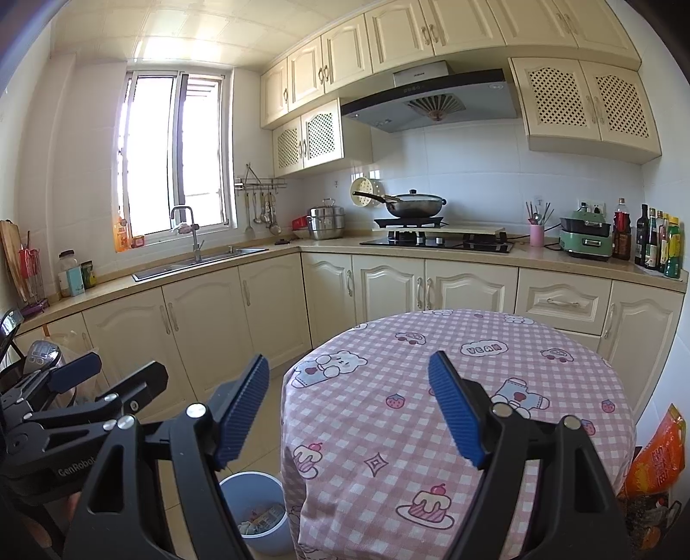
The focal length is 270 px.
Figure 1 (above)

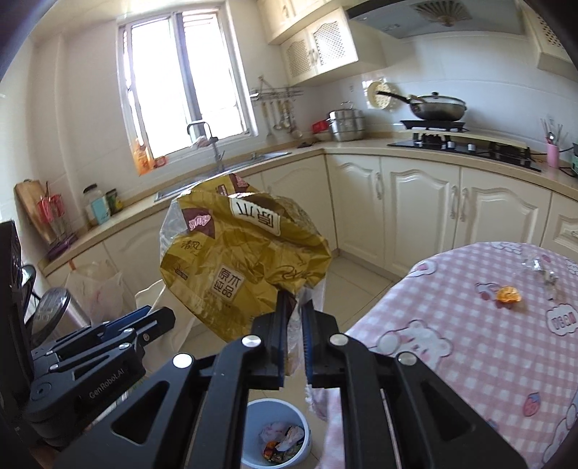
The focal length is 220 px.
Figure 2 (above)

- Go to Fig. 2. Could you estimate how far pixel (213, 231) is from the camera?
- 14.9 cm.
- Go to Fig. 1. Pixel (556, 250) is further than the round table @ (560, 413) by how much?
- 70.5 cm.
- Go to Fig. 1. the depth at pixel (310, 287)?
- 162.0 cm.
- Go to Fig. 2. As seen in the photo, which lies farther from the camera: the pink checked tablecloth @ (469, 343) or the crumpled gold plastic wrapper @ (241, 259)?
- The pink checked tablecloth.
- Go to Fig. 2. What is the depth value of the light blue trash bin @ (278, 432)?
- 57.5 cm.
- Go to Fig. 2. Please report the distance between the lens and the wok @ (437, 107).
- 72.6 cm.
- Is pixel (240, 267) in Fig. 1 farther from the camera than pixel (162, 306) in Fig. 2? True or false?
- True.
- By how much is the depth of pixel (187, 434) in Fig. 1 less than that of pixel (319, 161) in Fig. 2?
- 117.5 cm.
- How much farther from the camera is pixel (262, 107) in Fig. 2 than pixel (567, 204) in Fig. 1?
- 48.4 cm.
